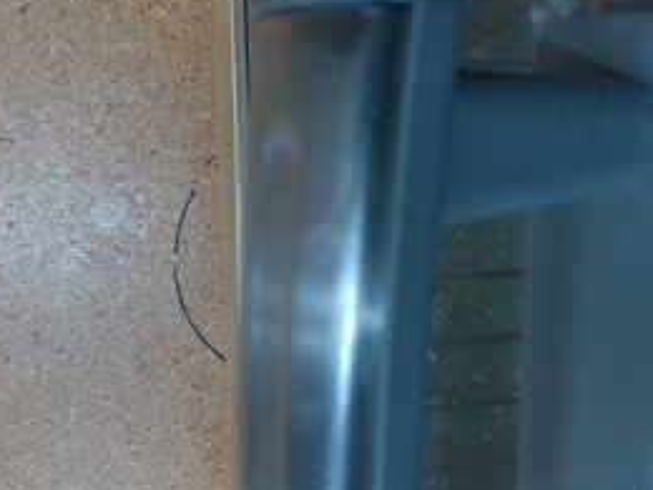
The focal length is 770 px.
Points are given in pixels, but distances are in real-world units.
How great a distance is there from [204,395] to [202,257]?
6.1cm

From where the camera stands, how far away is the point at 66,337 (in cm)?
31.5

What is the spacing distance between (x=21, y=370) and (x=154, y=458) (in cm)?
6.7

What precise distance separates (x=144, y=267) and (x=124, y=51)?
8.5 cm

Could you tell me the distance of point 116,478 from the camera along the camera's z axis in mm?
333

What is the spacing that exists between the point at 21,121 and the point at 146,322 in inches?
3.65

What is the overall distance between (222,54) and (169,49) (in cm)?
2.0

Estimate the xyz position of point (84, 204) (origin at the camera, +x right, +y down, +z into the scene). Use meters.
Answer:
(-0.095, -0.016, 0.305)

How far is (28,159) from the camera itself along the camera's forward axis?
29.7cm

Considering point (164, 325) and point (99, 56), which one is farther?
point (164, 325)

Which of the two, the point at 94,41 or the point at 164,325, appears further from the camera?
the point at 164,325

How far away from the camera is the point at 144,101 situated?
30.2 cm

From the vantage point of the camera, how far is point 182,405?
33.3cm

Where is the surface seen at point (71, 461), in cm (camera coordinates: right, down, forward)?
(-10.7, 9.0, 32.7)

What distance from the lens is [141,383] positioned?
327 mm

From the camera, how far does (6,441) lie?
12.57 inches

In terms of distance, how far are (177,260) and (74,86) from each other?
0.256 feet

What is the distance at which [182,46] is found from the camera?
0.30 meters

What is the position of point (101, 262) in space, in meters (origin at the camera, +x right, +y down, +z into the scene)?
(-0.090, 0.007, 0.312)

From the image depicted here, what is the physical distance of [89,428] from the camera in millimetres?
326
